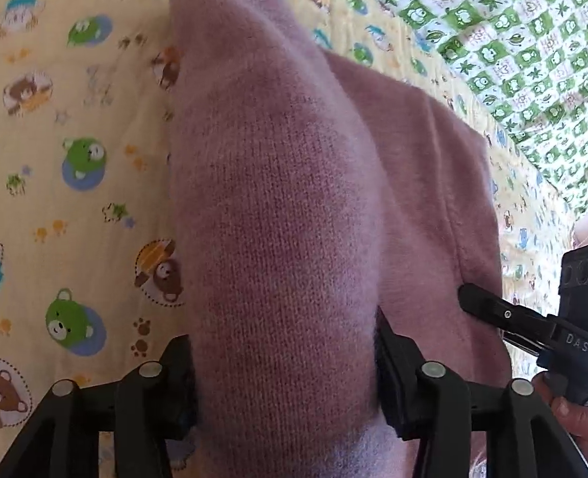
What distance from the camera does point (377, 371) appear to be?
88mm

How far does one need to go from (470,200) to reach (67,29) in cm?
27.3

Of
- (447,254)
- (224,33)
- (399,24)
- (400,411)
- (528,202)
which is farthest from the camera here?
(528,202)

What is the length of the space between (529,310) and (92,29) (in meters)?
0.32

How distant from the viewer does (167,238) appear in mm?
139

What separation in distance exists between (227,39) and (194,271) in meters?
0.09

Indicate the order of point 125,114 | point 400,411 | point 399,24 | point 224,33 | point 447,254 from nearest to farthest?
point 400,411
point 224,33
point 125,114
point 447,254
point 399,24

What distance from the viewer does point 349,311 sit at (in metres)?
0.09

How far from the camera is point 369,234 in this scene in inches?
4.01

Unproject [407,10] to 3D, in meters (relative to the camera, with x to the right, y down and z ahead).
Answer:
(0.136, -0.268, 0.284)

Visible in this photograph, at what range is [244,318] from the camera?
0.08 meters

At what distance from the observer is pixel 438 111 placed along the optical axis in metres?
0.18

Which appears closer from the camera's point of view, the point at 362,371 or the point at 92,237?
the point at 362,371

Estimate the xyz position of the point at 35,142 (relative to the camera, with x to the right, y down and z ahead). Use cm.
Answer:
(-12.2, -4.4, 10.7)

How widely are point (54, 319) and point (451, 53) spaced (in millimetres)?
477

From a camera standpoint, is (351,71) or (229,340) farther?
(351,71)

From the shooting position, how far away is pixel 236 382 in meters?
0.07

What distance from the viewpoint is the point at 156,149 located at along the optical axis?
0.469 ft

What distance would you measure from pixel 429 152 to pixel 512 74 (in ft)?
1.14

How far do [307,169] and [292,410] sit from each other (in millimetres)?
67

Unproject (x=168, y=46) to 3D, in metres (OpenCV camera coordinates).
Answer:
(-0.073, -0.111, 0.148)

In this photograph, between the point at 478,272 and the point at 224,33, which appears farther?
the point at 478,272

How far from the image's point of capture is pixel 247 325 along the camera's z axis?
78 mm
